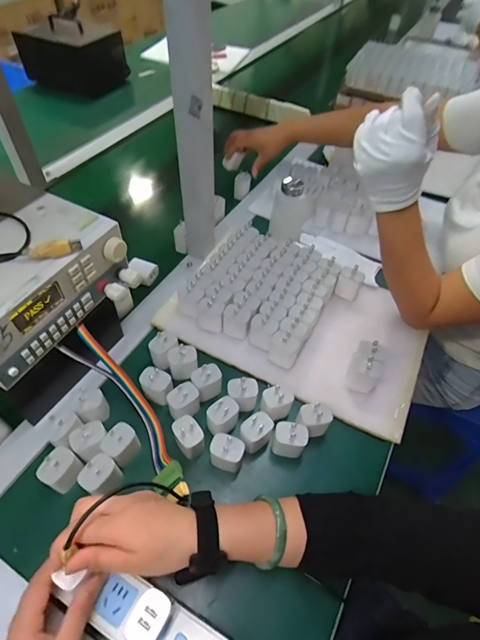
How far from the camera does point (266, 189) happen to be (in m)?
0.82

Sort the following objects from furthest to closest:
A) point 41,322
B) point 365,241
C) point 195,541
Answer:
1. point 365,241
2. point 41,322
3. point 195,541

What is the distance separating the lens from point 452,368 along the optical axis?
73.4cm

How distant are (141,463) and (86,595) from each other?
0.627 feet

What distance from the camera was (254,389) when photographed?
50.2cm

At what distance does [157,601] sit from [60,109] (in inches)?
51.46

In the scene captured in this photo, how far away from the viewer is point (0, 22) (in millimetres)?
1794

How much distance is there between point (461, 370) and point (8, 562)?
2.552 ft

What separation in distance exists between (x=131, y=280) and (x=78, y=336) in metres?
0.10

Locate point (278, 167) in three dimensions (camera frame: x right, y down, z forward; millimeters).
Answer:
(86, -346, 839)

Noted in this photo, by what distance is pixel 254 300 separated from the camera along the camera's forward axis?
58.1cm

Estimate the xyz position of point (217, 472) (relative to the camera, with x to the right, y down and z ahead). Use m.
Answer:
(-0.029, 0.197, 0.476)

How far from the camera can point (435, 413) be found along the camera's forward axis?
85.9 centimetres

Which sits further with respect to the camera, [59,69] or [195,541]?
[59,69]

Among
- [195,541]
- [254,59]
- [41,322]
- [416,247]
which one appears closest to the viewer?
[195,541]

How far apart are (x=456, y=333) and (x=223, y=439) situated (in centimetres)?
52.0

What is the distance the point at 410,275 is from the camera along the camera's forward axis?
54.7 cm

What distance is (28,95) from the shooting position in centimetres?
113.1

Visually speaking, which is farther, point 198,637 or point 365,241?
point 365,241

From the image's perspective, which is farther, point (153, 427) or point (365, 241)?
point (365, 241)

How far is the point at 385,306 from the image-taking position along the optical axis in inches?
25.17

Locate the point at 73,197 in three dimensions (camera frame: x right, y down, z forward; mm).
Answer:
(-552, -407, 1227)

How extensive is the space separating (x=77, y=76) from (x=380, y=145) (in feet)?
3.48
